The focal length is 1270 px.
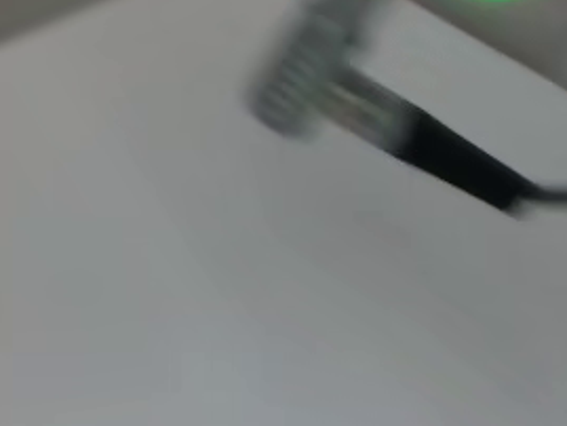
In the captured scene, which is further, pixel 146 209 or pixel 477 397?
pixel 146 209

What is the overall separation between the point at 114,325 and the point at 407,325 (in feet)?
0.380

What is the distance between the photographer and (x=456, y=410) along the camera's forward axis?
1.351 ft

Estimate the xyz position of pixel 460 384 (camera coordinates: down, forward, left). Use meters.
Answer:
(0.057, 0.419, -0.059)

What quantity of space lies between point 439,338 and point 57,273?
169mm

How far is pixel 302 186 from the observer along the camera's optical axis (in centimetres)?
52.6

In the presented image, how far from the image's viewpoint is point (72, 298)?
0.512 meters

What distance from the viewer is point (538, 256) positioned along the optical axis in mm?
456

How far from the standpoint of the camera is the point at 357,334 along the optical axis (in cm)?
45.2

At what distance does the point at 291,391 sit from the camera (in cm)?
44.0

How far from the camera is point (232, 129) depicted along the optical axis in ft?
1.870

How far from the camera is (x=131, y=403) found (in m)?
0.458

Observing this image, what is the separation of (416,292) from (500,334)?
0.041 m

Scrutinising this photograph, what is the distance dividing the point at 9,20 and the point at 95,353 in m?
0.464

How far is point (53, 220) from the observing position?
0.555 m

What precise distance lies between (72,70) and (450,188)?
22.8 cm

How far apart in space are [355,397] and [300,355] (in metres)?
0.032

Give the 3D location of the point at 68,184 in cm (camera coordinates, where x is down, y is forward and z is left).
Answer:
(-1.2, 57.2, 9.2)

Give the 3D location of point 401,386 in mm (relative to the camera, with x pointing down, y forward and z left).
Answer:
(59, 426, -39)
